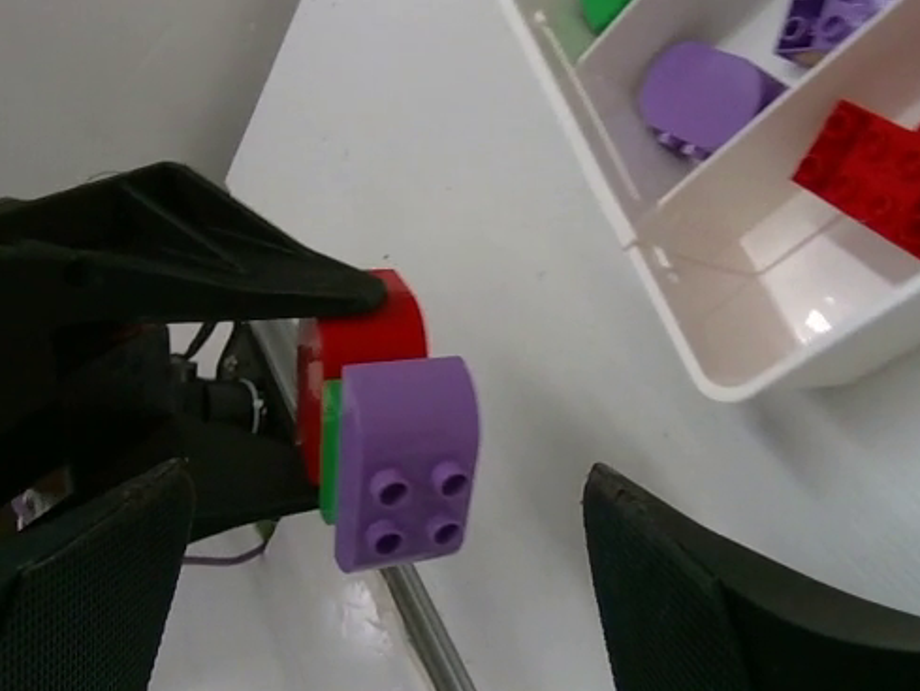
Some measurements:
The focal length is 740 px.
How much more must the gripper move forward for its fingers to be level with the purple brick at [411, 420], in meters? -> ~0.027m
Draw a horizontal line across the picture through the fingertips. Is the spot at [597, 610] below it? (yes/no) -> Yes
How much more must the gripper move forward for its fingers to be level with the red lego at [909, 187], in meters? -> ~0.123m
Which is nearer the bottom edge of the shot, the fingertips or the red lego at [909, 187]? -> The fingertips
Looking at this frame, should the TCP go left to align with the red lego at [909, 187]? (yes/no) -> No
